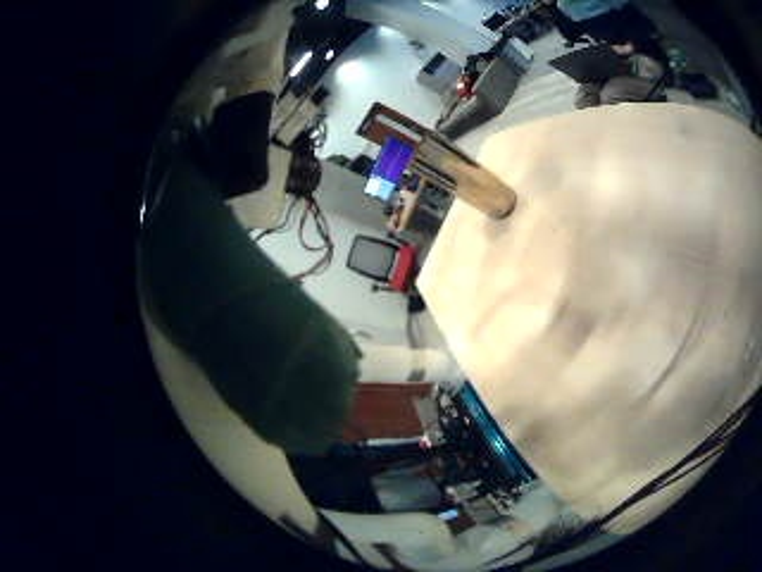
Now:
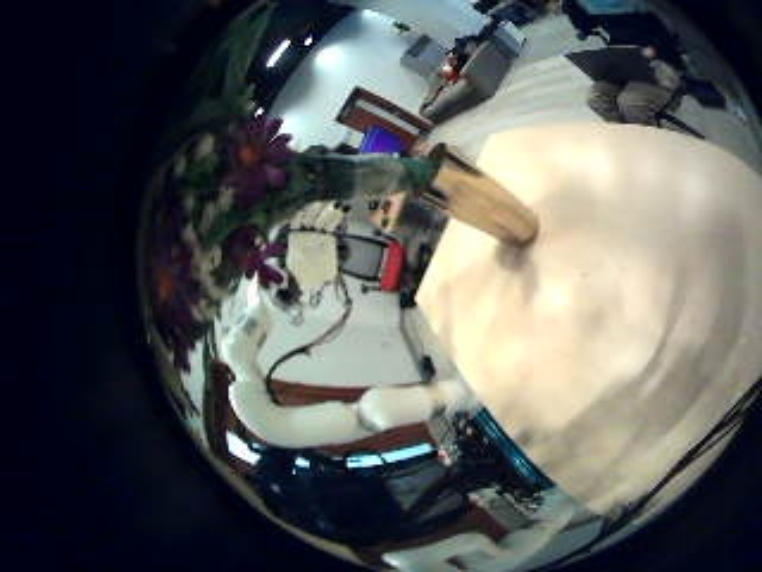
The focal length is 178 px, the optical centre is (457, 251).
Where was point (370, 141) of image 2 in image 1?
[387, 153]
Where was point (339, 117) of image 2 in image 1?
[359, 131]
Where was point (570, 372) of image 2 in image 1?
[544, 329]
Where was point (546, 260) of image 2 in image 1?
[523, 229]
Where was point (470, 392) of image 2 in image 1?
[454, 362]
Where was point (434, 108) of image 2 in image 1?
[448, 124]
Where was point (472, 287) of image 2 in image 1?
[462, 262]
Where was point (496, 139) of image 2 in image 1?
[492, 139]
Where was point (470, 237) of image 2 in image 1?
[464, 221]
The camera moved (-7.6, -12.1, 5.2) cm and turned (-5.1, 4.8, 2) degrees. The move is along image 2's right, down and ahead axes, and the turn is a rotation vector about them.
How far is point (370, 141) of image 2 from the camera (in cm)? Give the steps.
In image 1: (387, 153)
Lens distortion: too large to triangulate
Estimated depth: about 146.0 cm
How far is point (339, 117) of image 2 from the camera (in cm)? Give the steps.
In image 1: (359, 131)
Lens distortion: too large to triangulate
Estimated depth: about 261.0 cm
